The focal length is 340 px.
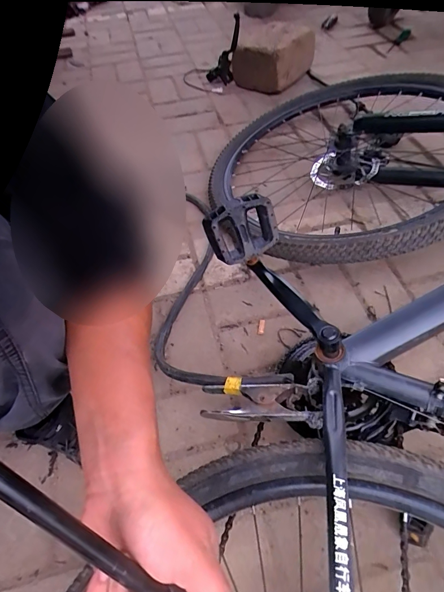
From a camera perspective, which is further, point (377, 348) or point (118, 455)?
point (377, 348)

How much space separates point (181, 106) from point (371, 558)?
1103mm

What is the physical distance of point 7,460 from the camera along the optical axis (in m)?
0.53

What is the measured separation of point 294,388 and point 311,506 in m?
0.18

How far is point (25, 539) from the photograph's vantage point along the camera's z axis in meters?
0.48

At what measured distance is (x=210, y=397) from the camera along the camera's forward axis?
1.859 ft

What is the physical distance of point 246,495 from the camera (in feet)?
1.25

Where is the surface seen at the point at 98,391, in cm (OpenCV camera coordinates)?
(-9.5, 7.3, 26.2)

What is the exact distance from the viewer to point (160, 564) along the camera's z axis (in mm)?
199

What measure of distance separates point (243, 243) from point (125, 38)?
1230 mm

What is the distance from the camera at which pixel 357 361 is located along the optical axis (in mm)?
443

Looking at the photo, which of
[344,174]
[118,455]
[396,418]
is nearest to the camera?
[118,455]

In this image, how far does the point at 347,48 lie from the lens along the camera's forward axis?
78.3 centimetres

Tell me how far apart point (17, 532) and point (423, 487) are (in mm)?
524

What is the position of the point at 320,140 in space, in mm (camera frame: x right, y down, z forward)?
(213, -336, 740)

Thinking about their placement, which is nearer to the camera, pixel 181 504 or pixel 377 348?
pixel 181 504

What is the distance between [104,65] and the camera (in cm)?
116.5

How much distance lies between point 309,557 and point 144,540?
1.181ft

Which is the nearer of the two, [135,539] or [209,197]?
[135,539]

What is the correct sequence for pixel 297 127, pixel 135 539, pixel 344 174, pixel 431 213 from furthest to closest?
pixel 297 127 > pixel 344 174 > pixel 431 213 > pixel 135 539

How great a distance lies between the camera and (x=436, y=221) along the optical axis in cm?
54.5

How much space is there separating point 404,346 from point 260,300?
28.5 centimetres

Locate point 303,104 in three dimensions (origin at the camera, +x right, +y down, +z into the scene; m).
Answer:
(0.193, -0.456, 0.815)
